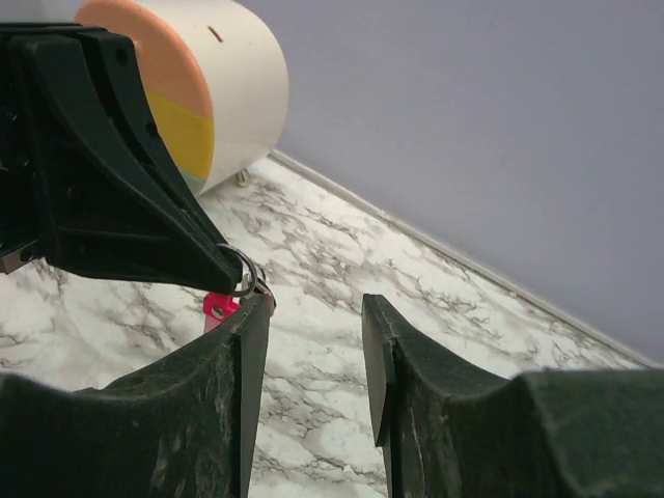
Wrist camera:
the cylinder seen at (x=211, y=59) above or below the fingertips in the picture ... above
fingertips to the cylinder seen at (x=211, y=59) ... 15.5 inches
